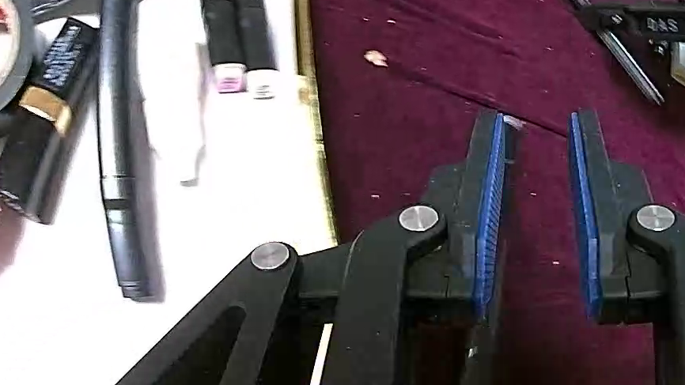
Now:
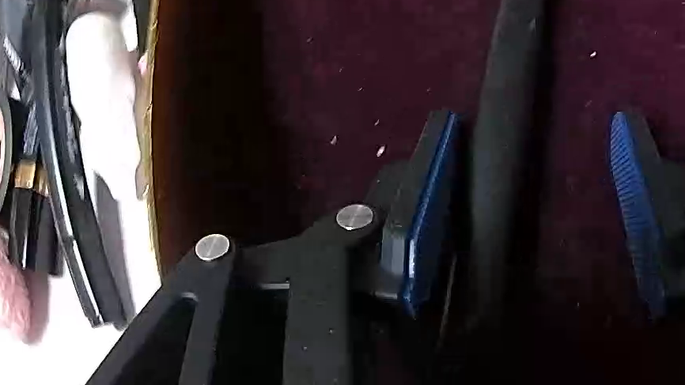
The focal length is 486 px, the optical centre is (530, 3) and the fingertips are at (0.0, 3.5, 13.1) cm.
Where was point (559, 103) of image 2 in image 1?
[518, 225]
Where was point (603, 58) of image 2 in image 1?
[536, 197]
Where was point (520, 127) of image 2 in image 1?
[499, 231]
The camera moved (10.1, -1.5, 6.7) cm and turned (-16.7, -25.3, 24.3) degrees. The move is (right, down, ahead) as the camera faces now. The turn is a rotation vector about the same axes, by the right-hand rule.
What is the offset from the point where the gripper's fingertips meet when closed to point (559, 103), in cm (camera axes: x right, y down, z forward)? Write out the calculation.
Same point in image 1: (518, 225)
Lens distortion: large, but it has little effect on this depth
Without the rotation = (518, 225) rotated by (16.7, 25.3, -24.3) degrees = (802, 27)
Parallax in x = 802 - 559 = 243 px
Pixels from centre = 802 - 530 = 272 px
Depth = (focal length * move right - pixels from centre * move ahead) / parallax = (486 * 10.1 - 272 * 6.7) / 243 = (4908.6 - 1822.4) / 243 = 3086.2 / 243 = 12.7 cm
Right of the camera = (x - centre x) * depth / focal length = (559 - 530) * 12.7 / 486 = 0.8 cm
Down from the camera = (y - centre y) * depth / focal length = (103 - 3) * 12.7 / 486 = 2.6 cm
Offset = (right, down, depth) - fingertips = (0.8, 2.6, 12.7) - (0.0, 3.5, 13.1) = (0.8, -0.9, -0.4) cm
Between the fingers? yes
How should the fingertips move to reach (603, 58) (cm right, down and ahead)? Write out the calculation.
Same point in image 1: (536, 197)
Lens distortion: small
Without the rotation = (536, 197) rotated by (16.7, 25.3, -24.3) degrees = (812, -5)
Parallax in x = 812 - 603 = 209 px
Pixels from centre = 812 - 530 = 282 px
Depth = (focal length * move right - pixels from centre * move ahead) / parallax = (486 * 10.1 - 282 * 6.7) / 209 = (4908.6 - 1889.4) / 209 = 3019.2 / 209 = 14.4 cm
Right of the camera = (x - centre x) * depth / focal length = (603 - 530) * 14.4 / 486 = 2.2 cm
Down from the camera = (y - centre y) * depth / focal length = (58 - 3) * 14.4 / 486 = 1.6 cm
Offset = (right, down, depth) - fingertips = (2.2, 1.6, 14.4) - (0.0, 3.5, 13.1) = (2.2, -1.9, 1.3) cm
Between the fingers? no
